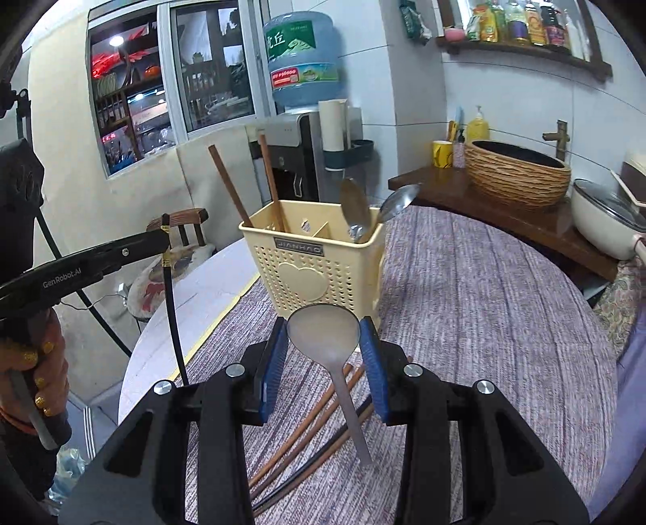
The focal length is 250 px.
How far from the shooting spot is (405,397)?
6.8 cm

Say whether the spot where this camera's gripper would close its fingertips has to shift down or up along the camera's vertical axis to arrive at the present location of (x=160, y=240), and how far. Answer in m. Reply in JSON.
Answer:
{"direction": "up", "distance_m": 0.052}

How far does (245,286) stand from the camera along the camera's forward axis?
407mm

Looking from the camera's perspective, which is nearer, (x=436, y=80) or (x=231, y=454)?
(x=231, y=454)

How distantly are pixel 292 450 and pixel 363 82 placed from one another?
987 millimetres

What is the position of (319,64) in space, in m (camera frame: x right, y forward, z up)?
(-0.015, 0.638, 0.652)

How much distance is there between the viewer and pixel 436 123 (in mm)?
843

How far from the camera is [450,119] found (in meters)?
0.863

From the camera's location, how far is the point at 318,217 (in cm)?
27.5

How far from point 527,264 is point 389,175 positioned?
2.029 feet

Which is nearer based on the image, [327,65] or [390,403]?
[390,403]

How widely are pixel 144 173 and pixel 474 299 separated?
3.412ft

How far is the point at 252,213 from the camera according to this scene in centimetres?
105.7

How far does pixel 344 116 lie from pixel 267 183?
1.656 ft

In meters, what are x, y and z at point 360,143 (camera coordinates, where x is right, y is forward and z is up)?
(0.127, 0.788, 0.408)

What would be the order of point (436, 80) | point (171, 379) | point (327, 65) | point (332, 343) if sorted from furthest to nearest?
point (436, 80) > point (327, 65) > point (171, 379) > point (332, 343)

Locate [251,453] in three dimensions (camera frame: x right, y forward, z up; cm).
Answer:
(-7.3, 18.6, -19.2)

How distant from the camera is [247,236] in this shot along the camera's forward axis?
0.247m

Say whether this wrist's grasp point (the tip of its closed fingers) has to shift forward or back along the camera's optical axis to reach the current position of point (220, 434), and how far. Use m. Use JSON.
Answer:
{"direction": "back", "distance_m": 0.080}

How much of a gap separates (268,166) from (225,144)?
2.514 ft

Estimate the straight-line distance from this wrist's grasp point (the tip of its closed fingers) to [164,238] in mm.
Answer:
133

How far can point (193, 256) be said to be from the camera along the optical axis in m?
0.735

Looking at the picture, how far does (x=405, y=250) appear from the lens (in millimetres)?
434

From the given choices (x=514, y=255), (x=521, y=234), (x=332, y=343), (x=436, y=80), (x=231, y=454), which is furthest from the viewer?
(x=436, y=80)

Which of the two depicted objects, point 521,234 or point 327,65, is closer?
point 521,234

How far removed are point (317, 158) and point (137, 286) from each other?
724 millimetres

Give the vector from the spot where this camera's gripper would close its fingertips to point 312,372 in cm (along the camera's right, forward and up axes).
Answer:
(-1.4, 13.6, -9.1)
